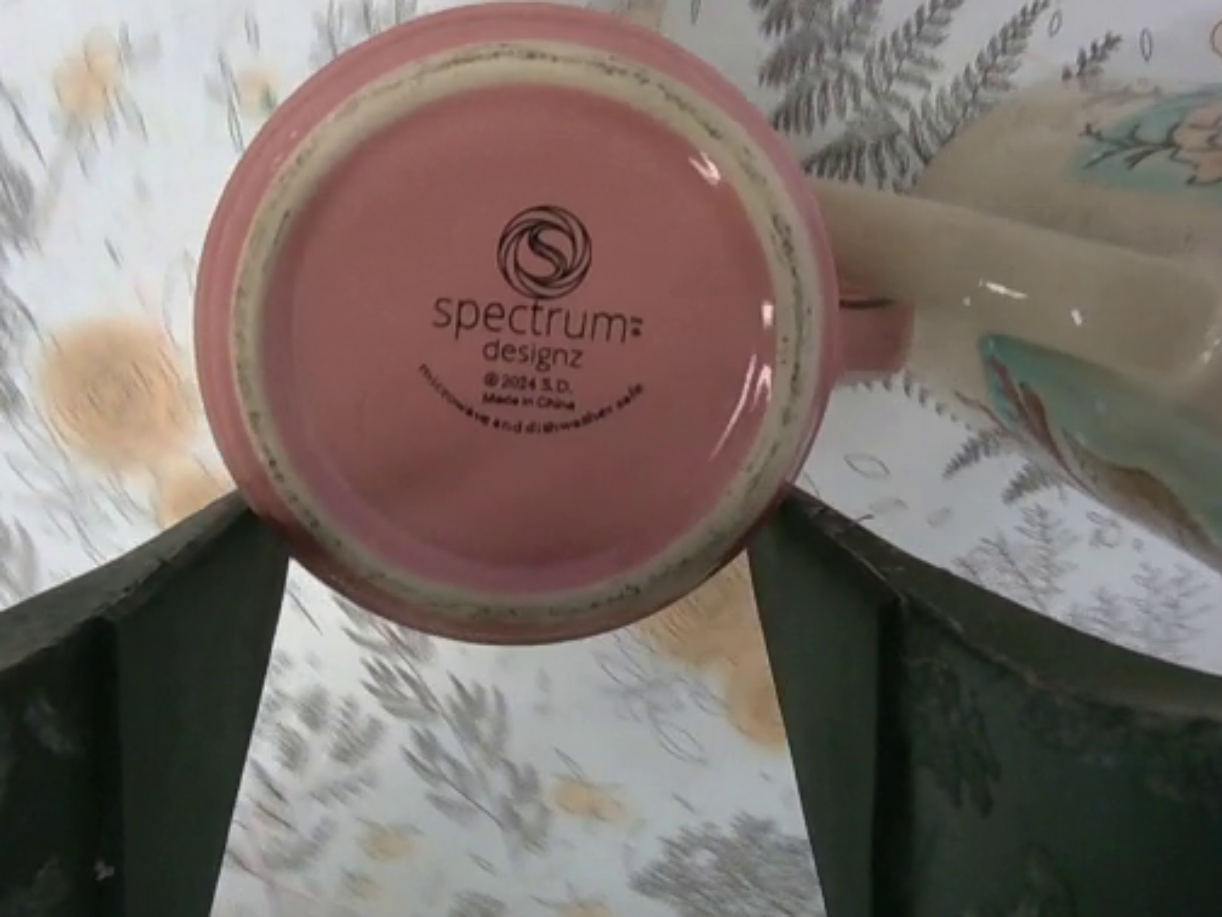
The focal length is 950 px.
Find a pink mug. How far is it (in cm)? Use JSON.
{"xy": [522, 343], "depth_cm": 12.4}
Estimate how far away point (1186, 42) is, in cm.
22.2
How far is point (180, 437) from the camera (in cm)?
25.6
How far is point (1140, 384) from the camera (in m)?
0.142
